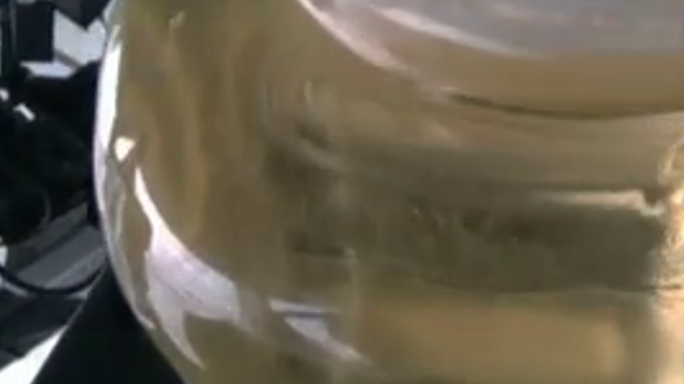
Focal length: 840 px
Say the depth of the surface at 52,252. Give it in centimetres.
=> Its depth is about 56.4 centimetres.
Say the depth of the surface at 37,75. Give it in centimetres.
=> Its depth is about 53.9 centimetres.
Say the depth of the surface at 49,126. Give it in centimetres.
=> Its depth is about 53.7 centimetres.
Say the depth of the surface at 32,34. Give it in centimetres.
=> Its depth is about 53.4 centimetres.
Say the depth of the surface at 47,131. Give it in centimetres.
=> Its depth is about 53.7 centimetres.
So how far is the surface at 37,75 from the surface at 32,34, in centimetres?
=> My estimate is 2.6 centimetres.
